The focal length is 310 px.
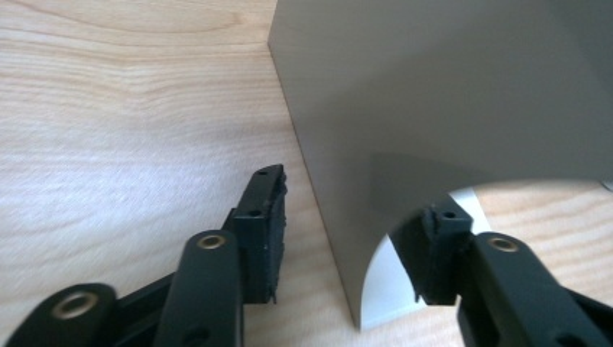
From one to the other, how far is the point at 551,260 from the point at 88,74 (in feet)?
0.752

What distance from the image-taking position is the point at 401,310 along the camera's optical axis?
0.124 m

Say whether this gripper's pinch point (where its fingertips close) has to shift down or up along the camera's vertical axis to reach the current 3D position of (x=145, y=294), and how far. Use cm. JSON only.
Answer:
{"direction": "down", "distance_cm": 1.7}

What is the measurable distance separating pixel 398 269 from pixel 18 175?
0.139 m

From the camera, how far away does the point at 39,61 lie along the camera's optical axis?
0.385ft

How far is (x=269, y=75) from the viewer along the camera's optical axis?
149mm

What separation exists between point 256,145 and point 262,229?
0.214 feet

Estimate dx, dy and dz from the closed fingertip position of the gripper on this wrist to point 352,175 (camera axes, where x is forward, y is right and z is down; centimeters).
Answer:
(-2.6, 0.3, -0.7)

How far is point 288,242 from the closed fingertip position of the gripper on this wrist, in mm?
26

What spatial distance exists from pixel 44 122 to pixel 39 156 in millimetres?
14

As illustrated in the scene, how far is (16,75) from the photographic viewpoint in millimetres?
113

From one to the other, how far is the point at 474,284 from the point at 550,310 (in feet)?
0.056

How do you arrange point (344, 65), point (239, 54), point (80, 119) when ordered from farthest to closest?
point (239, 54)
point (80, 119)
point (344, 65)

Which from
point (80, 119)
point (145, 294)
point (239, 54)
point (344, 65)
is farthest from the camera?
point (239, 54)

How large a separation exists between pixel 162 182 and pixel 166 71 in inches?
2.00

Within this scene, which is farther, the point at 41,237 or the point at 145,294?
the point at 41,237

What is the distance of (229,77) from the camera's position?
141 mm

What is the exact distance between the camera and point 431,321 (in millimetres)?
126

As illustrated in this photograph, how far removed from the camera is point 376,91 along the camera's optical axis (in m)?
0.075

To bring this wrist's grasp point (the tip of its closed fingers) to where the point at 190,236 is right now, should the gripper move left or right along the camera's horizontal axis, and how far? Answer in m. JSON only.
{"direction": "left", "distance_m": 0.050}

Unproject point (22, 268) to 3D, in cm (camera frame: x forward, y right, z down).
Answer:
(9.2, -8.4, 2.8)

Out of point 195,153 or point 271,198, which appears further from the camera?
point 195,153

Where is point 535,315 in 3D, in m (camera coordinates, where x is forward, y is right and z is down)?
(0.049, 0.036, 0.022)

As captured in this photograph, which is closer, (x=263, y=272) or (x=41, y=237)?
(x=263, y=272)

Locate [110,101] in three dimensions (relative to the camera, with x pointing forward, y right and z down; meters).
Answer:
(0.120, -0.075, -0.028)

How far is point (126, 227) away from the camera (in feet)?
0.343

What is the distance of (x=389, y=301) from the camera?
12.4 centimetres
